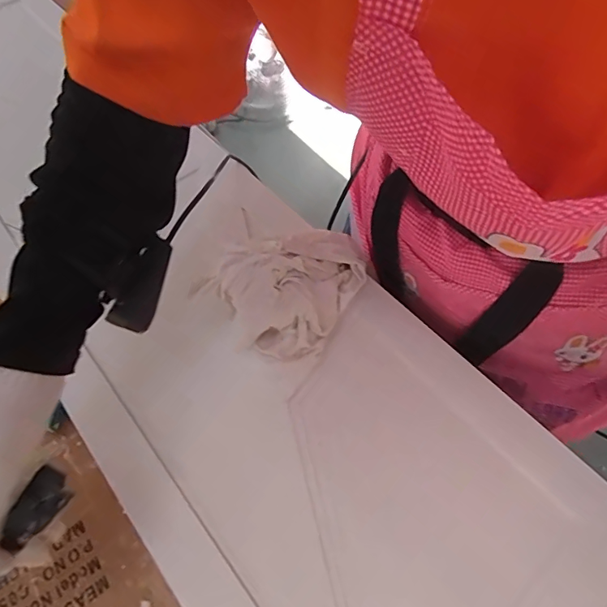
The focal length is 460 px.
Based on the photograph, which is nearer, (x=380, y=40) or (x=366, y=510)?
(x=380, y=40)

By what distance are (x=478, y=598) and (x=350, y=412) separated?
16.2 cm

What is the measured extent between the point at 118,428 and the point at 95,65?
0.264 meters

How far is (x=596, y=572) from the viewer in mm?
333

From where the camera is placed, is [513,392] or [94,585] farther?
[513,392]

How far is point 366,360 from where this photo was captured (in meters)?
0.433

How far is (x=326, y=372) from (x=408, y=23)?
0.296 m

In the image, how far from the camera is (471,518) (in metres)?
0.368

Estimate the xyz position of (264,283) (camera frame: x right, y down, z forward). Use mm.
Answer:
(-34, -17, 408)

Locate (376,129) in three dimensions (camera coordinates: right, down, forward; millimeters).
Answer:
(38, -91, 242)

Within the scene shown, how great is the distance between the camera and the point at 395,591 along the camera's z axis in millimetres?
335

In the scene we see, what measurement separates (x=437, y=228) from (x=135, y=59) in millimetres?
247

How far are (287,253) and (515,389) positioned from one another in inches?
10.97

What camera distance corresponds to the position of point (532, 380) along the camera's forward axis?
1.564 ft

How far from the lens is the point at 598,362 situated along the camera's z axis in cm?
42.0

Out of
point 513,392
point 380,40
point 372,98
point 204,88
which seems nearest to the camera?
point 380,40

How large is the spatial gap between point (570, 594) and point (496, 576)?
49 millimetres

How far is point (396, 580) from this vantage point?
1.116 ft

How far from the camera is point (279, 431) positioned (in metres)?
0.392

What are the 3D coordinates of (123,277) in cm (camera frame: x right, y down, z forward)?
(-12.7, -1.8, 32.7)

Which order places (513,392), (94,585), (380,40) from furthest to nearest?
(513,392), (94,585), (380,40)

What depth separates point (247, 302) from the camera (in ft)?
1.350

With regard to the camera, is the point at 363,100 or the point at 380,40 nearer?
the point at 380,40
